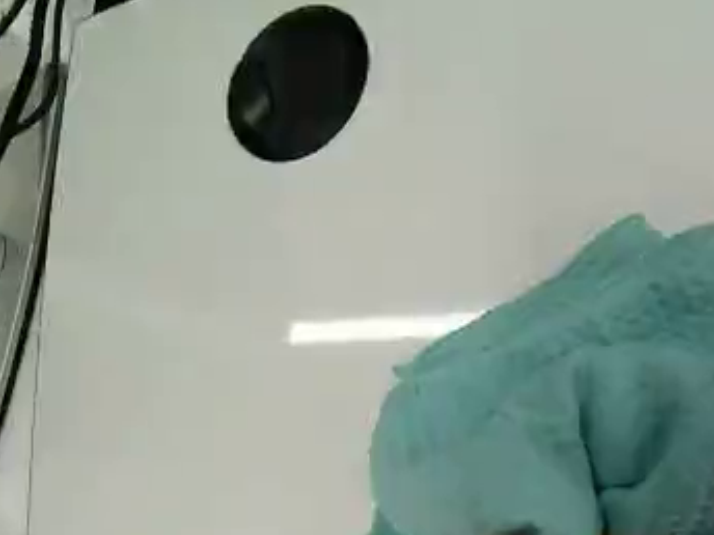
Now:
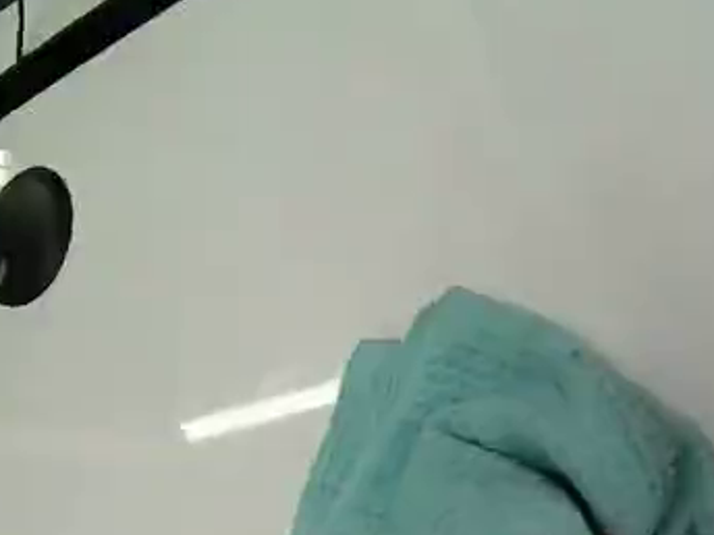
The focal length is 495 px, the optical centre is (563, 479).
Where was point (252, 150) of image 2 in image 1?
[632, 41]
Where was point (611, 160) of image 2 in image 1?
out of view
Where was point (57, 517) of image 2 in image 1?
[289, 412]
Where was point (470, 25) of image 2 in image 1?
out of view
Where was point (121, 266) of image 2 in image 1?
[428, 142]
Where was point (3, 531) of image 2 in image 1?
[211, 413]
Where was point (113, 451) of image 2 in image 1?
[379, 352]
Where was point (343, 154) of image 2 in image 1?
out of view
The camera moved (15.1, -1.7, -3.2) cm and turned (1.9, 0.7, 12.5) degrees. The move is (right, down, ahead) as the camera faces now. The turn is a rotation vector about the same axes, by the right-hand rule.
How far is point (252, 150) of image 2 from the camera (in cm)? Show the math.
In image 1: (632, 41)
Lens distortion: small
Without the rotation = (632, 41) rotated by (-1.9, -0.7, -12.5) degrees = (532, 66)
Parallax in x = 532 − 252 = 280 px
Pixels from centre = 532 − 563 = -31 px
Depth = (focal length × move right − pixels from centre × move ahead) ÷ parallax = (495 × 15.1 − (-31) × (-3.2)) ÷ 280 = (7474.5 − 99.2) ÷ 280 = 7375.3 ÷ 280 = 26.3 cm
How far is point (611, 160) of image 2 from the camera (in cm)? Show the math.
In image 1: out of view, so can't triangulate
Depth ≈ 21.4 cm
